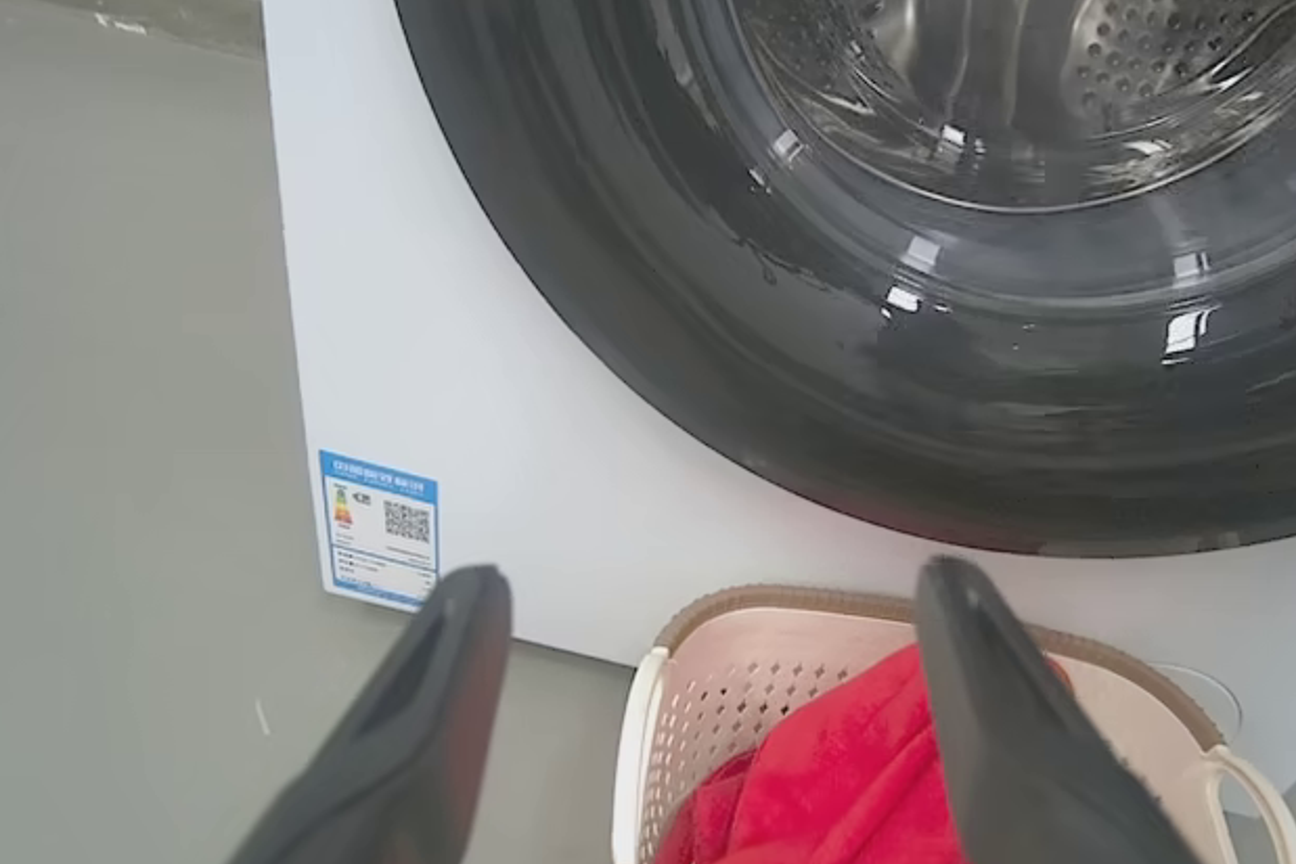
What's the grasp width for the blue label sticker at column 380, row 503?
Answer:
Approximately 0.068 m.
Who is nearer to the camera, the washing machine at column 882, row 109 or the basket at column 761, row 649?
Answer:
The washing machine.
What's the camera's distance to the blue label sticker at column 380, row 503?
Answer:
Approximately 0.586 m.
